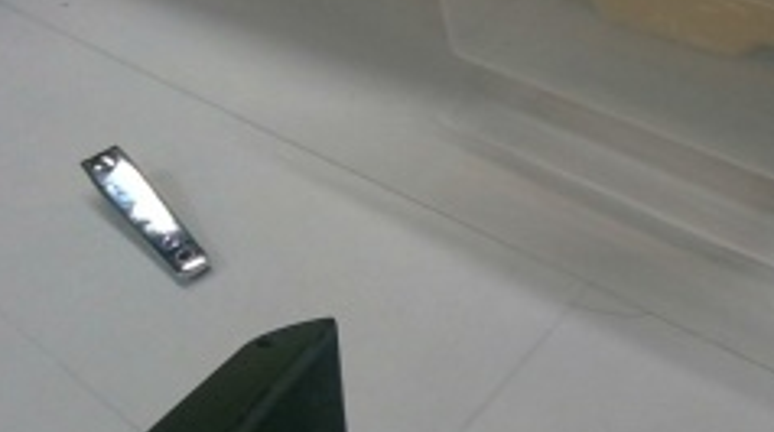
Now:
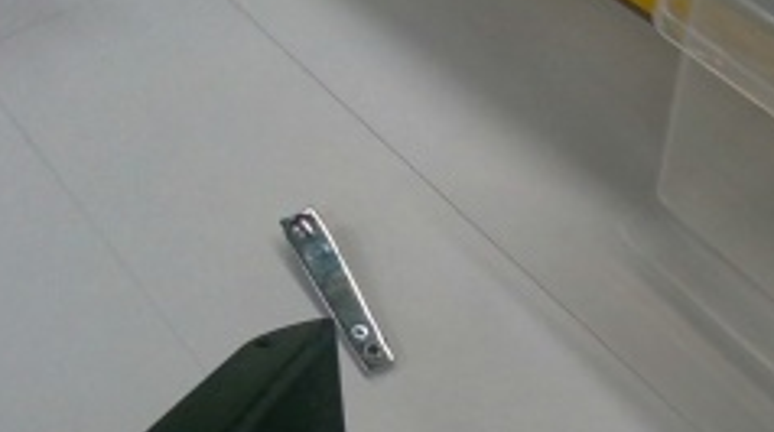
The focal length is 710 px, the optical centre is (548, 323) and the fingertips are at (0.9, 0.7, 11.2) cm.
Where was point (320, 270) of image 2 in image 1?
[126, 199]
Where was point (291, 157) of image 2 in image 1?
[104, 127]
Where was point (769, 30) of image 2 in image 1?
out of view
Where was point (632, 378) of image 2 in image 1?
[466, 231]
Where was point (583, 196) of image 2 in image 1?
[400, 100]
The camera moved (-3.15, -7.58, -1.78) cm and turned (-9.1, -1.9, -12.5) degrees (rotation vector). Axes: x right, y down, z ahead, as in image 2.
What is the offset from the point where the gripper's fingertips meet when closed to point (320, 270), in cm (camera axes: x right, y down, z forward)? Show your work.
Match in image 1: (126, 199)
Lens distortion: small
Without the rotation = (126, 199) rotated by (9.1, 1.9, 12.5) degrees = (187, -8)
Parallax in y = -8 - 270 = -278 px
Pixels from centre = -8 - 323 = -331 px
Depth = (focal length * move down - pixels from centre * move ahead) / parallax = (710 * (-7.58) - (-331) * (-1.78)) / (-278) = (-5381.8 - 589.18) / (-278) = -5970.98 / (-278) = 21.5 cm
Right of the camera = (x - centre x) * depth / focal length = (320 - 548) * 21.5 / 710 = -6.9 cm
Down from the camera = (y - centre y) * depth / focal length = (270 - 323) * 21.5 / 710 = -1.6 cm
Offset = (right, down, depth) - fingertips = (-6.9, -1.6, 21.5) - (0.9, 0.7, 11.2) = (-7.8, -2.3, 10.3) cm
Would the fingertips close on that exact spot? no
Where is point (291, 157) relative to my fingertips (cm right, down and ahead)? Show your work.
Match in image 1: (104, 127)
Lens distortion: small
Without the rotation = (104, 127) rotated by (9.1, 1.9, 12.5) degrees = (174, -91)
Parallax in y = -91 - 157 = -248 px
Pixels from centre = -91 - 323 = -414 px
Depth = (focal length * move down - pixels from centre * move ahead) / parallax = (710 * (-7.58) - (-414) * (-1.78)) / (-248) = (-5381.8 - 736.92) / (-248) = -6118.72 / (-248) = 24.7 cm
Right of the camera = (x - centre x) * depth / focal length = (291 - 548) * 24.7 / 710 = -8.9 cm
Down from the camera = (y - centre y) * depth / focal length = (157 - 323) * 24.7 / 710 = -5.8 cm
Offset = (right, down, depth) - fingertips = (-8.9, -5.8, 24.7) - (0.9, 0.7, 11.2) = (-9.8, -6.5, 13.5) cm
Would the fingertips close on that exact spot? no
